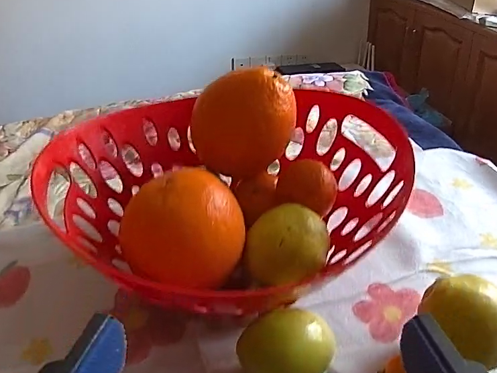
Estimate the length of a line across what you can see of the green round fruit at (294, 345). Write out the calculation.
Real span ≈ 5.3 cm
Opposite edges: (243, 369), (331, 329)
Span in the image = √((331 − 243)² + (369 − 329)²) = 97 px
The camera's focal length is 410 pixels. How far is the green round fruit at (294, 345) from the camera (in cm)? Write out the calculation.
Depth = focal length × real span ÷ span in the image = 410 × 5.3 ÷ 97 = 22.4 cm
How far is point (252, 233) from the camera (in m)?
0.269
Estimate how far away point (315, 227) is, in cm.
26.9
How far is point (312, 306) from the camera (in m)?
0.282
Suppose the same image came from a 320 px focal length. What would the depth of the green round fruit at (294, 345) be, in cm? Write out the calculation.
Depth = focal length × real span ÷ span in the image = 320 × 5.3 ÷ 97 = 17.5 cm
